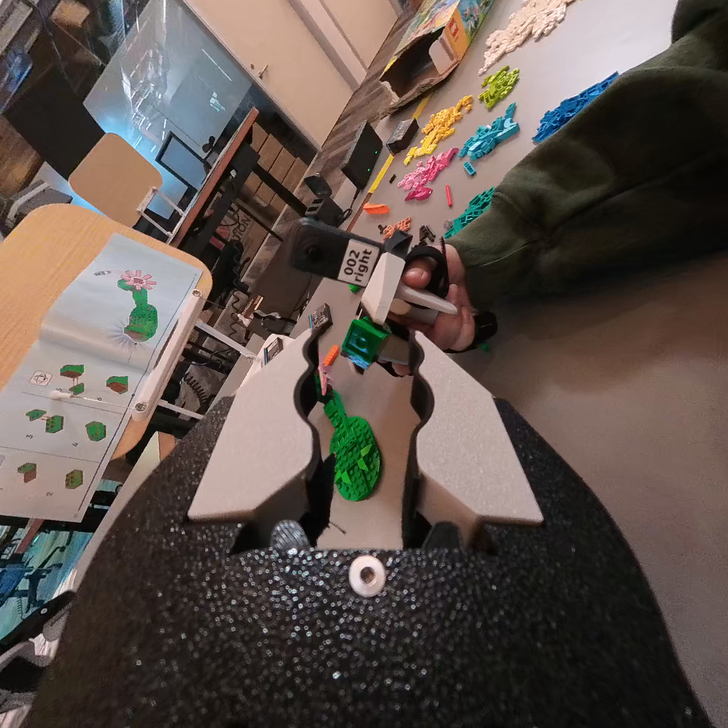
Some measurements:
Please tell me the depth of the built green cactus at pixel [354, 453] as seen from the camera. [cm] Reply in plain English.

It's roughly 32.3 cm from the lens.

The open instruction booklet at pixel [79, 374] is how far from the dark green sleeve at pixel [590, 177]? [cm] Reply in plain English.

I'd say 56.0 cm.

Of the grey table at pixel [590, 433] and the open instruction booklet at pixel [79, 374], which one is farther from the camera? Reply in plain English.

The open instruction booklet, by depth.

What depth does the camera see the point at [333, 283] at? [cm] Reply in plain English.

Looks like 54.7 cm.

How far away from the viewer does the dark green sleeve at pixel [590, 177] sit? [cm] Reply in plain English.

It's 20.1 cm away.

